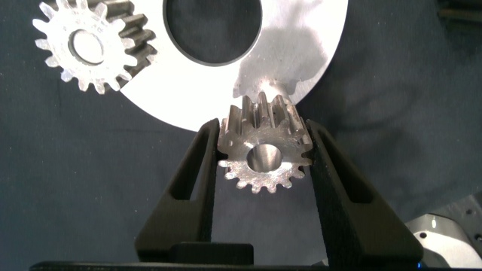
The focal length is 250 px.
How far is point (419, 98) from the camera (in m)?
0.161
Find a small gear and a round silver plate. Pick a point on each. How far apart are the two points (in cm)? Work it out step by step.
Small gear: pixel (262, 150), depth ≈ 11.3 cm
Round silver plate: pixel (301, 45), depth ≈ 13.7 cm
Difference in the image plane ≈ 6.3 cm
Depth difference = 13.7 - 11.3 = 2.4 cm
Distance = sqrt(difference in the image plane^2 + depth difference^2) = sqrt(6.3^2 + 2.4^2) = 6.7 cm
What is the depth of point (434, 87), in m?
0.158
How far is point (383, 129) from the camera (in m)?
0.173
